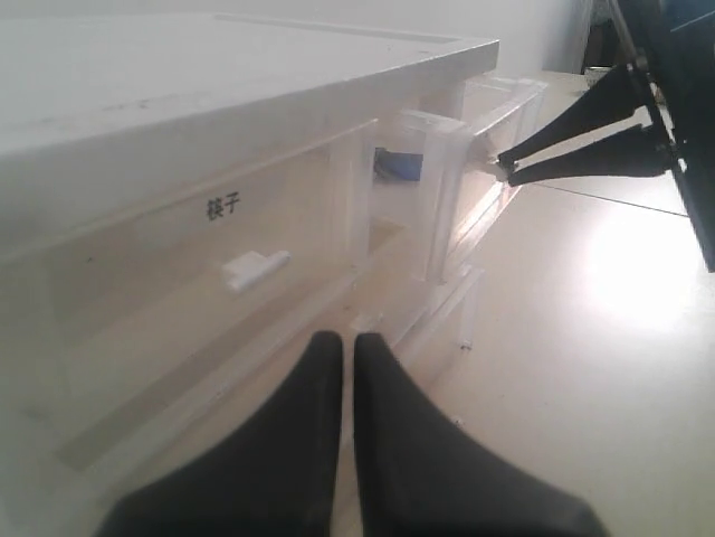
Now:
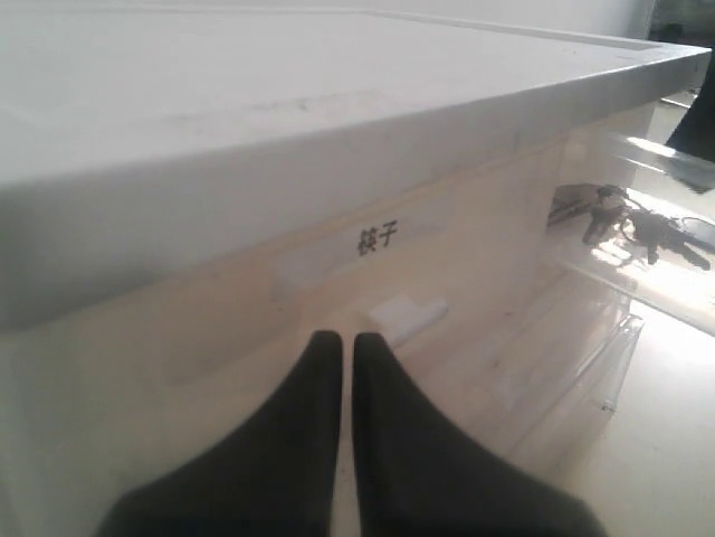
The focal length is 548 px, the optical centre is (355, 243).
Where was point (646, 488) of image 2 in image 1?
[533, 432]
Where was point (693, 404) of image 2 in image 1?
[583, 361]
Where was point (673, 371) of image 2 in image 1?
[569, 334]
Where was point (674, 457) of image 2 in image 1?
[560, 405]
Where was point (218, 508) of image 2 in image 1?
on the gripper
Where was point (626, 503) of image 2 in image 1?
[514, 445]
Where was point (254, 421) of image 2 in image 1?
on the gripper
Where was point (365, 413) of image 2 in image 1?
on the gripper
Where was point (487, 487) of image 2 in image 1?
on the gripper
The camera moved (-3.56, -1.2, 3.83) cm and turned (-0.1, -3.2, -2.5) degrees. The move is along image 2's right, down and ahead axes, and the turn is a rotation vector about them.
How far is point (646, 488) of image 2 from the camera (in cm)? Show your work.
In image 1: (533, 432)
Lens distortion: small
Without the rotation = (533, 432) rotated by (0.1, 3.2, 2.5) degrees = (559, 443)
Parallax in x = 559 − 646 = -87 px
Pixels from centre = 559 − 355 = 204 px
Depth = (focal length × move right − pixels from centre × move ahead) ÷ parallax = (548 × (-3.56) − 204 × 3.83) ÷ (-87) = (-1950.88 − 781.32) ÷ (-87) = -2732.2 ÷ (-87) = 31.4 cm
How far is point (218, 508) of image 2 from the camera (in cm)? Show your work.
In image 1: it moves with the camera, so can't triangulate
Depth ≈ 5.3 cm
